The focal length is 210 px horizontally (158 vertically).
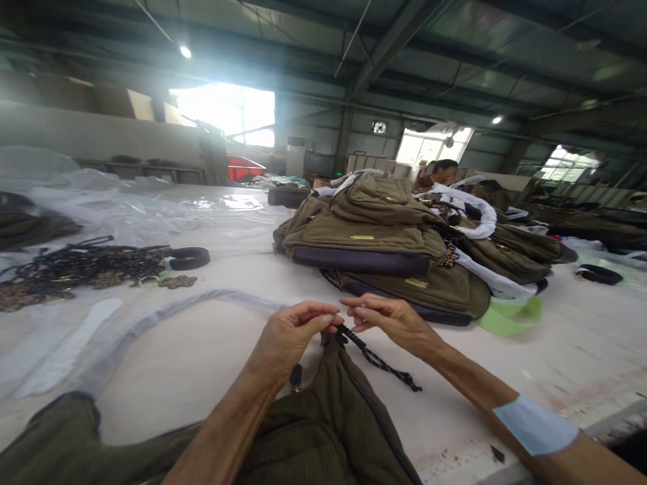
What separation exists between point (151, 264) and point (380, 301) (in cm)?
49.0

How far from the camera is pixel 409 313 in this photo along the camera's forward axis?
0.257 m

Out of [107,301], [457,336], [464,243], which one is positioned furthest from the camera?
[464,243]

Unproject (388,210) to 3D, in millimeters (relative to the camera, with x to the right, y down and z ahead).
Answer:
(127, -81, 400)

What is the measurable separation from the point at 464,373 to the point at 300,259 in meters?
0.314

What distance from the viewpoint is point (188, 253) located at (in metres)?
0.548

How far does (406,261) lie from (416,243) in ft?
0.155

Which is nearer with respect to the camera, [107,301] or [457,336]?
[457,336]

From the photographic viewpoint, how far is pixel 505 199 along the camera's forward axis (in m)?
1.103

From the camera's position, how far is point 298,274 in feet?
1.769

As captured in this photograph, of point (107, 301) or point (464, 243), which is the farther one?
point (464, 243)

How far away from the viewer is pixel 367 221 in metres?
0.440

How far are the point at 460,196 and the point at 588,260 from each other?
664 millimetres

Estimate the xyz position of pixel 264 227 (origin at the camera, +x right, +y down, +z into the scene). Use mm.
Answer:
(-222, -74, 821)

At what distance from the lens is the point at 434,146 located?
7.509m

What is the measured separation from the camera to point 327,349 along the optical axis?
0.280 metres

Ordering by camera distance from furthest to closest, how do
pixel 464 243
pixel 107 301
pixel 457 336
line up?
pixel 464 243 > pixel 107 301 > pixel 457 336

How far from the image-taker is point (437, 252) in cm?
38.4

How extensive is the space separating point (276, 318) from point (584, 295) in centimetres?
82.6

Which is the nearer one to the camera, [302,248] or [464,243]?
[302,248]

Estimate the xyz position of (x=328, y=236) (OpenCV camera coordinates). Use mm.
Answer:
(11, -16, 426)

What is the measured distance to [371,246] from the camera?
15.45 inches

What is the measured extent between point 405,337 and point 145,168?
8.968 ft
